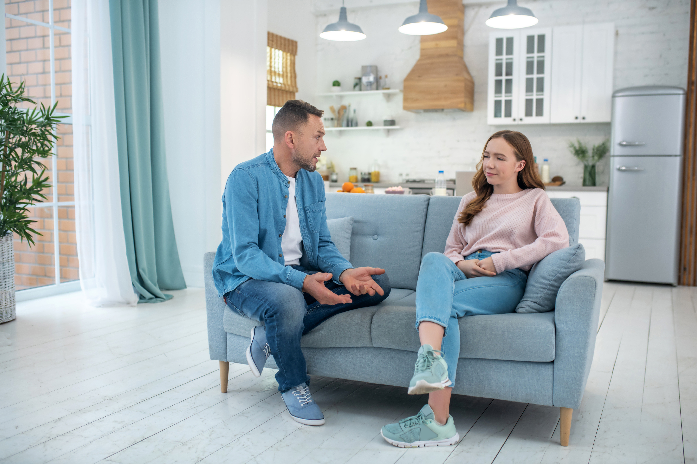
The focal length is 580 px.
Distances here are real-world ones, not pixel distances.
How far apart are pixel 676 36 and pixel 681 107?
2.95ft

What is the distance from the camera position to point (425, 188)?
5871mm

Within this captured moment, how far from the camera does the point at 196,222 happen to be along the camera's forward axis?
178 inches

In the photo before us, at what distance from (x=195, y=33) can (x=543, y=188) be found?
10.3ft

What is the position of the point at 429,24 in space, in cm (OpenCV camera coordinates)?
(56, -144, 402)

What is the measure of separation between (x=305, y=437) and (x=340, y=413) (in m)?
0.24

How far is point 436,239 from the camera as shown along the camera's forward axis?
2594mm

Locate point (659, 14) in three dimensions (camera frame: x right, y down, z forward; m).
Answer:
(2.83, -1.98, 5.29)

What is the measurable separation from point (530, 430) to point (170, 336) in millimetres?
1959

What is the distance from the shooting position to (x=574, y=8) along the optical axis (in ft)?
18.4

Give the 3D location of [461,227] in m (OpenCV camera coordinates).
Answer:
(0.46, -0.02, 2.37)

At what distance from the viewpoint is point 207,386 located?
2.40 metres

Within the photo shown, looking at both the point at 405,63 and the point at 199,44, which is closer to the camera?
the point at 199,44

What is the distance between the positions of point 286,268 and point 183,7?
3.18m

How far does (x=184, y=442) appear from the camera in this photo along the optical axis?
6.11 ft

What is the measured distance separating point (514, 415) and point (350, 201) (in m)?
1.21

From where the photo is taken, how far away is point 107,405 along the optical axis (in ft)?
7.13

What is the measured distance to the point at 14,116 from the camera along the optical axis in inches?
127

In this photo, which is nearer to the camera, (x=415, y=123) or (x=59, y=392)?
(x=59, y=392)

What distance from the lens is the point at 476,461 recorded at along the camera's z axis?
1.74 meters

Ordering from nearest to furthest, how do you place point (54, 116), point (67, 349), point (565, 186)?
1. point (67, 349)
2. point (54, 116)
3. point (565, 186)

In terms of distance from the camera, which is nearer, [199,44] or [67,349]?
[67,349]

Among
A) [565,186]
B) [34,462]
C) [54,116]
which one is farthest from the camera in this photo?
[565,186]
